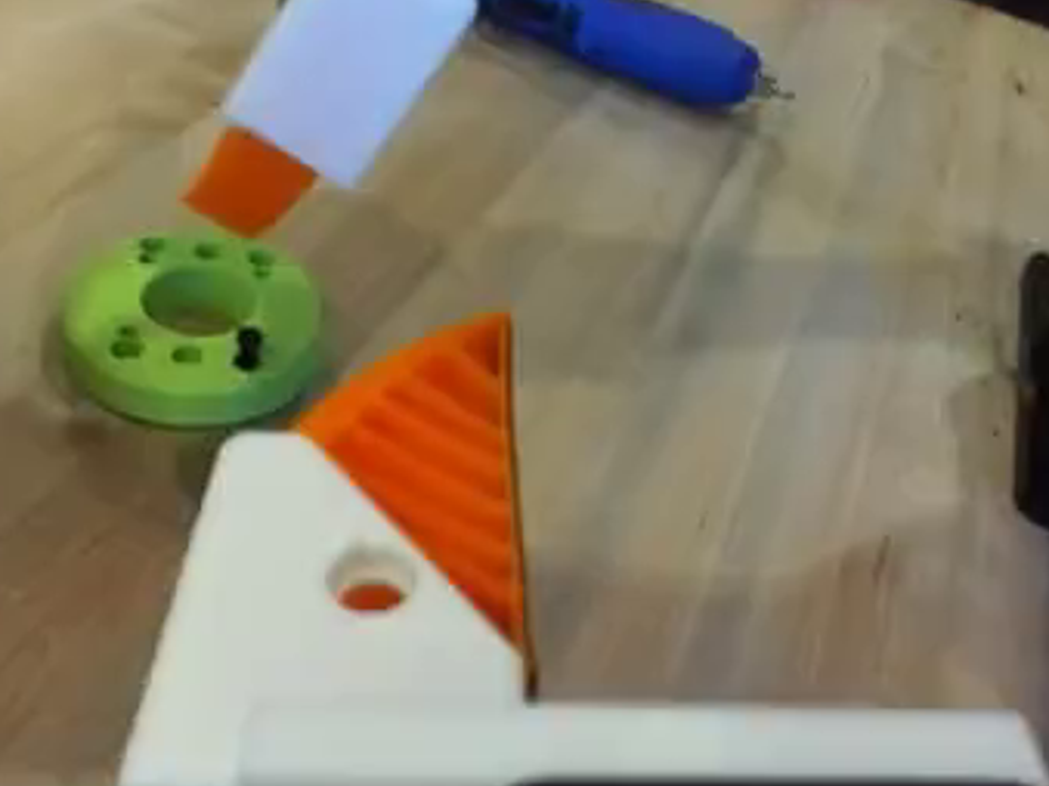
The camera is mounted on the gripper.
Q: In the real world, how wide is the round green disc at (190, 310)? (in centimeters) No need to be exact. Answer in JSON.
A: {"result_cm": 8}
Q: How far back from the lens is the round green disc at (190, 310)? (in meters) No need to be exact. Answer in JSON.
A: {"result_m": 0.41}
